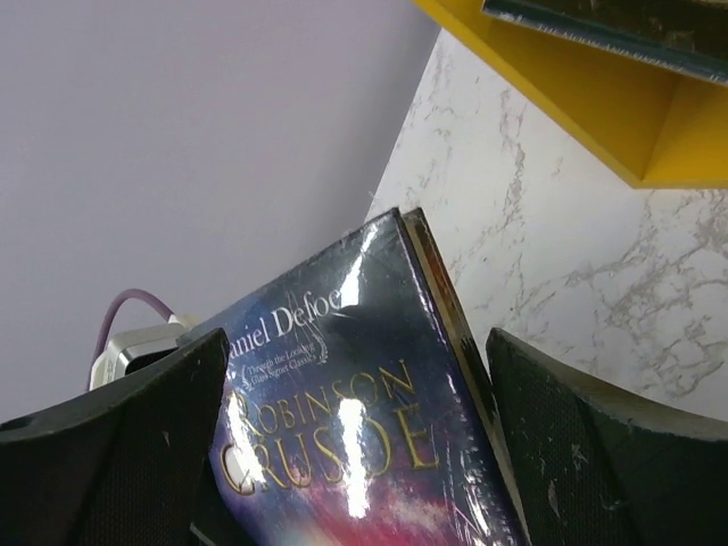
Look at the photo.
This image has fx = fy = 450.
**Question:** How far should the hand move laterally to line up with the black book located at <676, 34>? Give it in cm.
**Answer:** Right 13.4 cm.

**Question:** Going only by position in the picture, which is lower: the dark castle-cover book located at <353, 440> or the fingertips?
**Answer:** The dark castle-cover book located at <353, 440>.

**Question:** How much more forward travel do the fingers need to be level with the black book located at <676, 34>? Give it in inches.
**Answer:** 4.5 in.

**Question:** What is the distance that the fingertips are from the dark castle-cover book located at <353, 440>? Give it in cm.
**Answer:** 3.9 cm.

